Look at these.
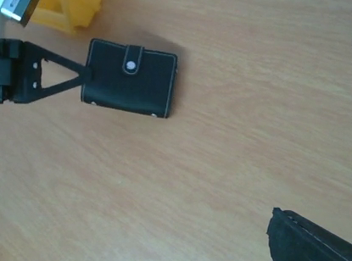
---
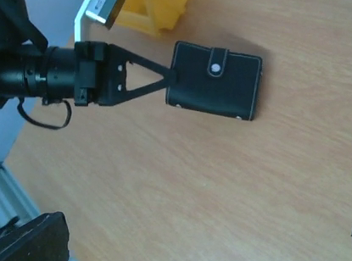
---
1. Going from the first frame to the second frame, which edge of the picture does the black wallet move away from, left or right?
Left.
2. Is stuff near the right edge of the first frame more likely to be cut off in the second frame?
Yes.
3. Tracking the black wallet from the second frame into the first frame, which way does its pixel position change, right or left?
Left.
